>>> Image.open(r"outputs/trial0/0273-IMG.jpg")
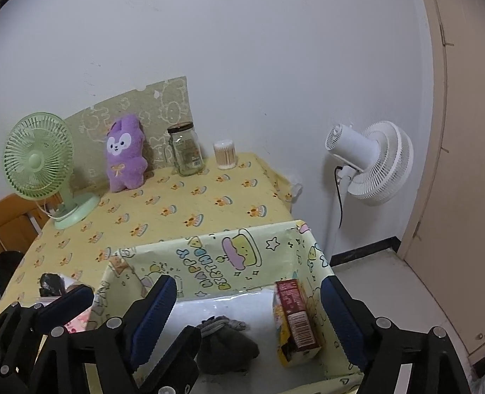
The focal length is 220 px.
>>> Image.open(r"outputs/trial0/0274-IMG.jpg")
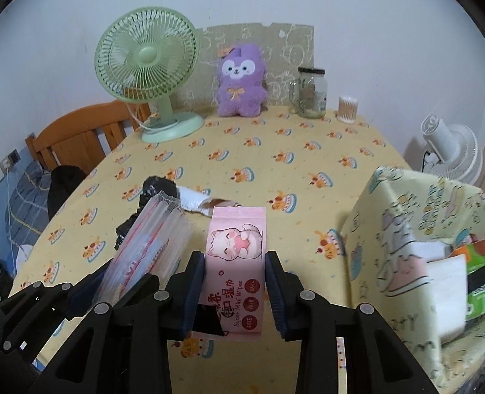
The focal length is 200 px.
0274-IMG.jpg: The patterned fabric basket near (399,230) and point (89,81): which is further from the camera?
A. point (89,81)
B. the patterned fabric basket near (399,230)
A. point (89,81)
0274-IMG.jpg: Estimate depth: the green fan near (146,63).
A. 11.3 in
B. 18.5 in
A. 11.3 in
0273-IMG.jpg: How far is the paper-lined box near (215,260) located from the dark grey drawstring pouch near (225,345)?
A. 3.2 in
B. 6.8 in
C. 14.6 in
A. 3.2 in
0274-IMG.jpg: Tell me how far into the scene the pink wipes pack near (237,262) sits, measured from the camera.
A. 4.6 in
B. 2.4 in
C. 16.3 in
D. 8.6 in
A. 4.6 in
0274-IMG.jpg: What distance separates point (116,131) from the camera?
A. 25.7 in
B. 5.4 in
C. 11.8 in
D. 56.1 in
A. 25.7 in
